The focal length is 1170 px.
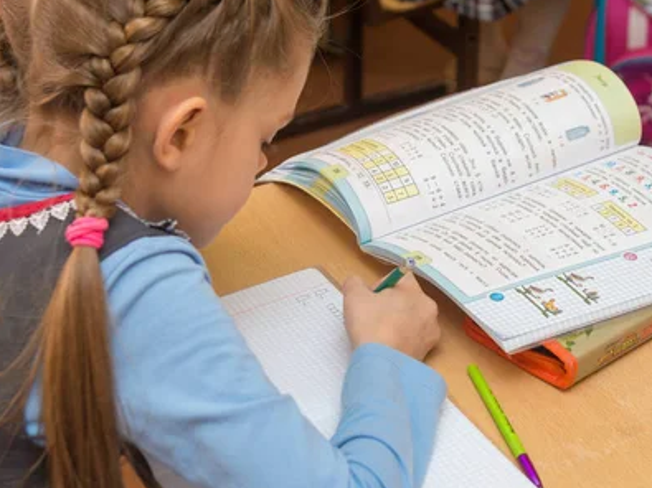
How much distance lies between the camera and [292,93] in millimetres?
898

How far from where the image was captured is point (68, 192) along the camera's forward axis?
2.71 feet

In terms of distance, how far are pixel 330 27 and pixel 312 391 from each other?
197cm

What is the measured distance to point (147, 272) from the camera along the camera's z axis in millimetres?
773

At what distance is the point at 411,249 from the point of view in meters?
1.02

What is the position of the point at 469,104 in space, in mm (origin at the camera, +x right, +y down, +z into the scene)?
(144, -140, 1171)

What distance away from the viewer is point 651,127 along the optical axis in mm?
2245

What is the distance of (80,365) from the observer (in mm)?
746

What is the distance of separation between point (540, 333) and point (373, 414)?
6.6 inches

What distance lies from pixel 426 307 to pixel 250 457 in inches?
10.2

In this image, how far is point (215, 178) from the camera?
871mm

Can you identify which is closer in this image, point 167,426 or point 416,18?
point 167,426

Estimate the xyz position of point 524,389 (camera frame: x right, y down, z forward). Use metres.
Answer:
(0.16, 0.12, 0.92)

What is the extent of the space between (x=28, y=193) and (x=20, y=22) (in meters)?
0.15

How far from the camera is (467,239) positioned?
1.03 meters

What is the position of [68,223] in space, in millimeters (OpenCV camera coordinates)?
(-172, -14, 793)

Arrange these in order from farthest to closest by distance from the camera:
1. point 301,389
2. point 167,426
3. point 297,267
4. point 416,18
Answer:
point 416,18, point 297,267, point 301,389, point 167,426

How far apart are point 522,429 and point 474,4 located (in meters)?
1.47

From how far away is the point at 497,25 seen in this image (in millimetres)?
2667

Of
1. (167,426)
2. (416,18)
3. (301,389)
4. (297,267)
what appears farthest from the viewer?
(416,18)

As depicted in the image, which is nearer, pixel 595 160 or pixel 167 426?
pixel 167 426

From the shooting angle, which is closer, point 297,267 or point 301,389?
point 301,389

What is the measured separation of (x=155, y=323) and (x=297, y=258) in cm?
33
